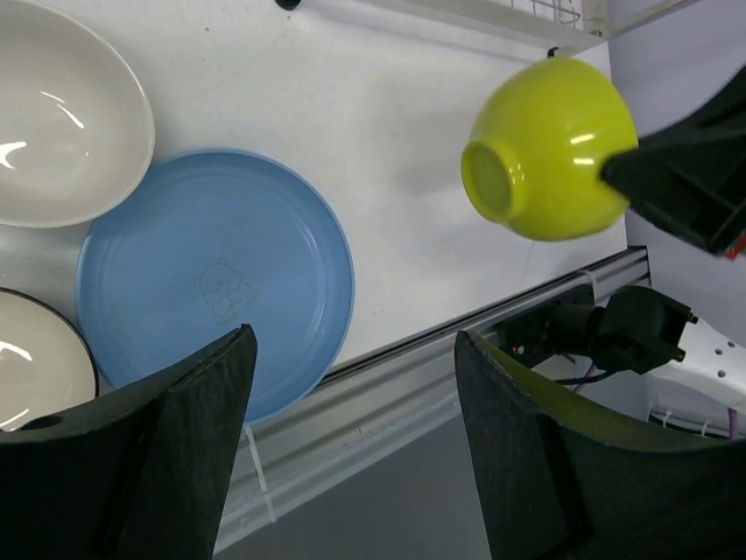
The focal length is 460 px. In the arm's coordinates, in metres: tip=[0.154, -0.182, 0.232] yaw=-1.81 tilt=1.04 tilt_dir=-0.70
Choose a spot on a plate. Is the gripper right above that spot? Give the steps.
Plate: pixel (224, 242)
Where the gripper would land: (178, 307)
Offset right in the image: about 0.033 m
Offset up in the image: about 0.048 m
Image right, in the arm's axes = (cos(yaw), sin(yaw)) = (cos(-1.81), sin(-1.81)) = (-0.237, -0.972)
Image up, in the arm's axes = (-sin(yaw), cos(yaw)) = (0.972, -0.237)
Move = offset right * image right + offset up * image up = 0.033 * (-0.237, -0.972) + 0.048 * (0.972, -0.237) = (0.039, -0.043) m
Target = tip + move = (0.154, -0.182) + (0.039, -0.043) = (0.193, -0.225) m
Distance to move = sqrt(0.039^2 + (-0.043)^2) = 0.058 m
Lined up (within 0.02 m)? 0.058 >= 0.02, so no
